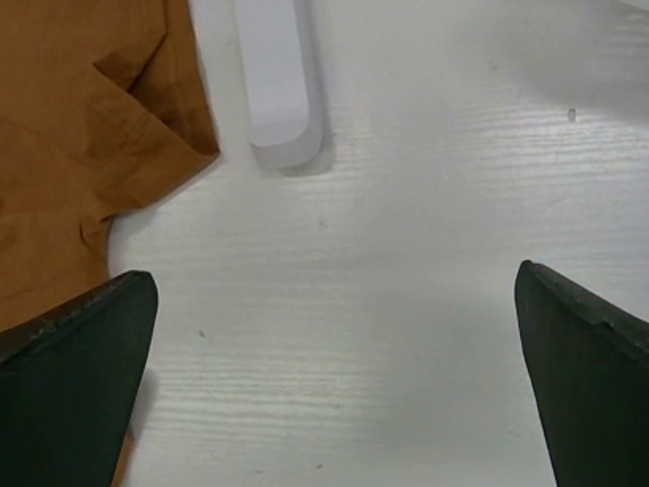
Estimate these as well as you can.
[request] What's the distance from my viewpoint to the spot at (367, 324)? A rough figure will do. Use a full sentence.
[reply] The spot at (367, 324) appears at a camera distance of 12 inches.
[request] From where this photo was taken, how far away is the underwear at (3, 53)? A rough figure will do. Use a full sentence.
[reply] The distance between the lens and the underwear at (3, 53) is 13 inches.
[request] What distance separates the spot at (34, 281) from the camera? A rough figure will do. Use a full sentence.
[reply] The distance between the lens and the spot at (34, 281) is 13 inches.
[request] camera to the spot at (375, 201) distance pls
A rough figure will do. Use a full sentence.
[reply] The distance between the lens and the spot at (375, 201) is 12 inches.
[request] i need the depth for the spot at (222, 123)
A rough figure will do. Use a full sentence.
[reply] Seen from the camera, the spot at (222, 123) lies at a depth of 12 inches.
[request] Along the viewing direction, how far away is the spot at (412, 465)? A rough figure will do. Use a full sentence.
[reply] From the viewpoint of this photo, the spot at (412, 465) is 12 inches away.
